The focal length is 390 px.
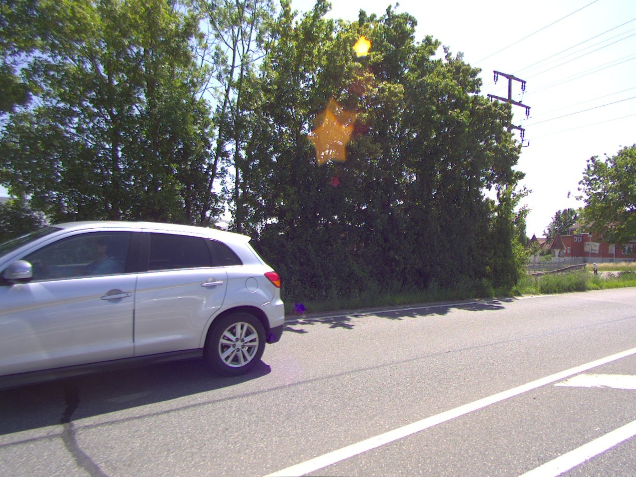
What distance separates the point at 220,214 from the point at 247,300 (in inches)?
282

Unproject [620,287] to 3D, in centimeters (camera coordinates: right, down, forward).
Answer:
(1203, 188, 1559)

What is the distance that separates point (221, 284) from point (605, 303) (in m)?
11.2

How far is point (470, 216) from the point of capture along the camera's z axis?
589 inches

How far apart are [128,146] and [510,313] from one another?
897 cm

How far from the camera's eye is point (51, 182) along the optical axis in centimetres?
733

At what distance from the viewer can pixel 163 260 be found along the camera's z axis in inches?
160

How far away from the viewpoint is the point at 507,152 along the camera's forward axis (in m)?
14.0

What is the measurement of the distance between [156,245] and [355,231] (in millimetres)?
8246

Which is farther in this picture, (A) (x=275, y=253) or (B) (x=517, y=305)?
(B) (x=517, y=305)

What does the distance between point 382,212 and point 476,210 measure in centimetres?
561

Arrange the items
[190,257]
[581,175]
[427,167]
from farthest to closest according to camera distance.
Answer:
[581,175]
[427,167]
[190,257]

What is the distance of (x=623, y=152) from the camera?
38303mm

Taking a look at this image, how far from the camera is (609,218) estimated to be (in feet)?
121

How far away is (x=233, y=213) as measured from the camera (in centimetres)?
960

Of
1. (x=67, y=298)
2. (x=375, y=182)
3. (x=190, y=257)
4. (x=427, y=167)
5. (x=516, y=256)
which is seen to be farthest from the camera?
(x=516, y=256)

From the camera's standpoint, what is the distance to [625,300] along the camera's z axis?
37.2ft

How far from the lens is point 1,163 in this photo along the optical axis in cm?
729

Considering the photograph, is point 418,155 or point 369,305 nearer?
point 369,305

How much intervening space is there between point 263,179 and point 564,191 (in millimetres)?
42549

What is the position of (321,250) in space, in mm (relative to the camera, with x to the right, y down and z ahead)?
(96, 316, 10777)

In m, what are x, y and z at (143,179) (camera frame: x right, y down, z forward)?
(-3.78, -1.23, 8.45)

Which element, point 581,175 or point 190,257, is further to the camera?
point 581,175
